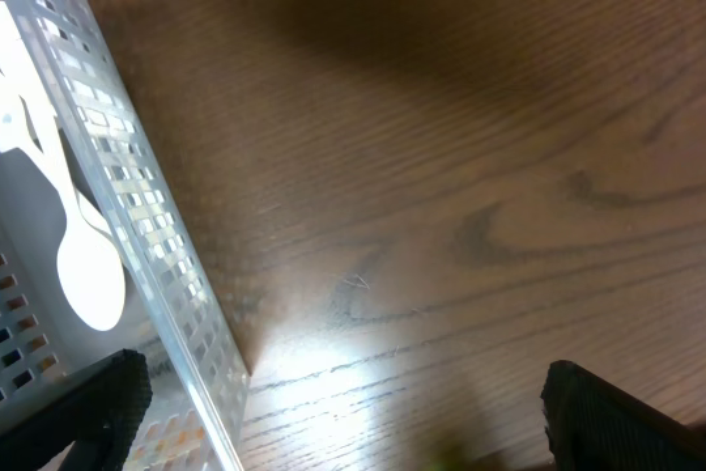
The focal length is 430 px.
<question>Using the camera on the wrist, should the hand be nudged up or down to point right at the white spoon at [8, 46]?</question>
<answer>up</answer>
<question>Does the white spoon at [8, 46] appear on the left or right relative to the tool tip?</question>
<answer>left</answer>
<question>Distance of the white spoon at [8, 46] from the lens? [millimeters]</question>
<answer>227 mm</answer>
